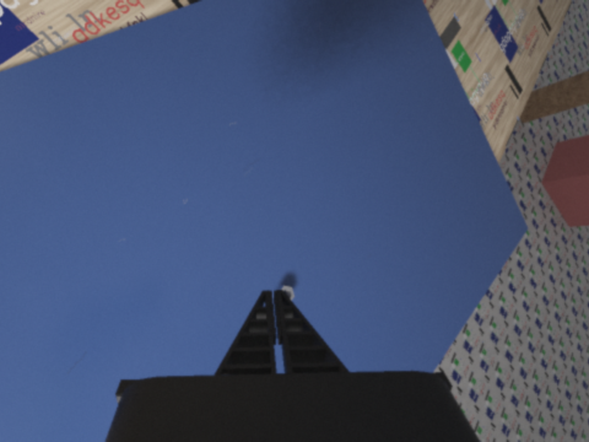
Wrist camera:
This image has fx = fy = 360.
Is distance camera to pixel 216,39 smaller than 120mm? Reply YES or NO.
NO

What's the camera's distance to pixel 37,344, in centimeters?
19cm

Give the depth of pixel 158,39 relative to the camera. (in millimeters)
253mm

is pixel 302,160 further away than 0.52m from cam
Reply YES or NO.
NO

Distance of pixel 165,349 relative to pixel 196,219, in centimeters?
9cm

